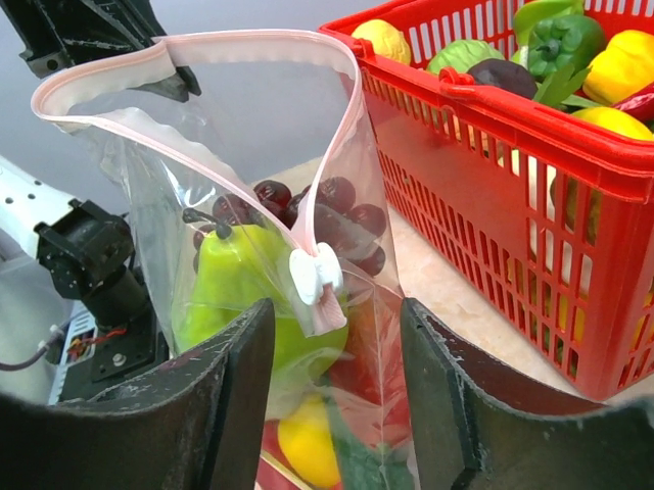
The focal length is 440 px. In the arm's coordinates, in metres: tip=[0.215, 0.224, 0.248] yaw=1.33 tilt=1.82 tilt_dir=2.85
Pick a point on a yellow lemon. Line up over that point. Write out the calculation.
Yellow lemon: pixel (392, 43)
Spot straight below the gripper: below the image
Gap right in the image ≈ 0.052 m
Gap up in the image ≈ 0.397 m
Image right, in the arm's axes = (cos(yaw), sin(yaw)) = (cos(1.33), sin(1.33)) = (0.238, 0.971)
Image up, in the arm's axes = (-sin(yaw), cos(yaw)) = (-0.971, 0.238)
Move = gap right × image right + gap up × image up = 0.052 × (0.238, 0.971) + 0.397 × (-0.971, 0.238) = (-0.373, 0.145) m
Goal = tip + move = (0.215, 0.224) + (-0.373, 0.145) = (-0.158, 0.369) m
Distance to move = √((-0.373)² + 0.145²) = 0.400 m
Lined up before moving (within 0.02 m)? 0.400 ≥ 0.02, so no
